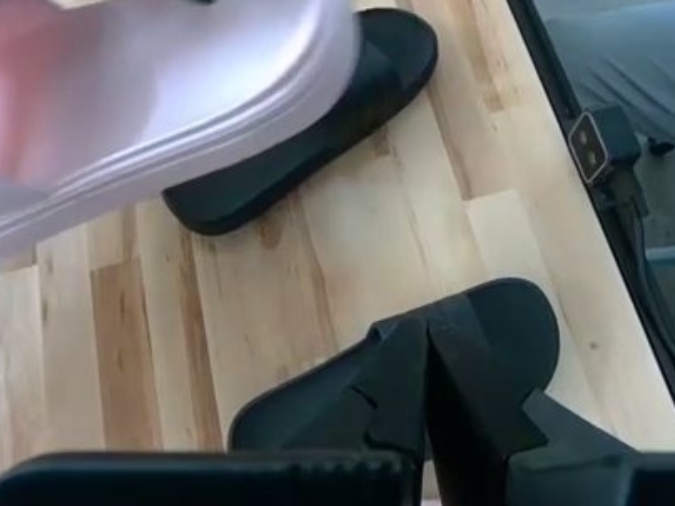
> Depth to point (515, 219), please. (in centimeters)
I'd estimate 41.6 centimeters.
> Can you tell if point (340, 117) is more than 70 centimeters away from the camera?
no
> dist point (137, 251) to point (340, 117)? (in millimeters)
Just about 201 millimeters.
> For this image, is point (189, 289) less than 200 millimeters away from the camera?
no
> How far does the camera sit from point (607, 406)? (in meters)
It's roughly 0.365 meters from the lens.
